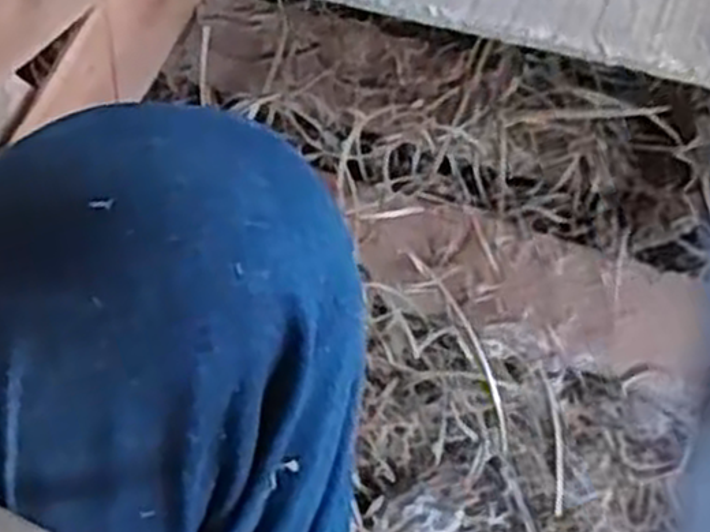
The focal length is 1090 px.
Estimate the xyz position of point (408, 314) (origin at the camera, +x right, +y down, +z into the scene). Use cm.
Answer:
(3.3, 3.1, 70.6)

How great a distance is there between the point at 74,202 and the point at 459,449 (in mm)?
456

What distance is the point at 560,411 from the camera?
2.279 ft

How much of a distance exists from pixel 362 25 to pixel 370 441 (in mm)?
294

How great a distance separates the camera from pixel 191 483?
307 mm

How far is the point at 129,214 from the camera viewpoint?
11.13 inches

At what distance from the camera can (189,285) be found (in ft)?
0.93

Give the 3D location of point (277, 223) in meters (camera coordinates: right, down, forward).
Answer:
(-0.022, -0.012, 0.304)

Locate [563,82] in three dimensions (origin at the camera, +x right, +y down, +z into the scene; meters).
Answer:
(0.133, -0.119, 0.718)

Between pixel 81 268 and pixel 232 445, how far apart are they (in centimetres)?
7.2

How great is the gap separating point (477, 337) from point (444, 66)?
0.20 metres

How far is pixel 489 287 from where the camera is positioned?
2.338 feet

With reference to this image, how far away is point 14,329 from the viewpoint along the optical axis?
28.8cm

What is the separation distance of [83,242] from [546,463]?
0.47 meters

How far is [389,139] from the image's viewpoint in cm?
74.6

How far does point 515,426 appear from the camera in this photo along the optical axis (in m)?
0.70

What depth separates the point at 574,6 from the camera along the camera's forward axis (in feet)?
1.43
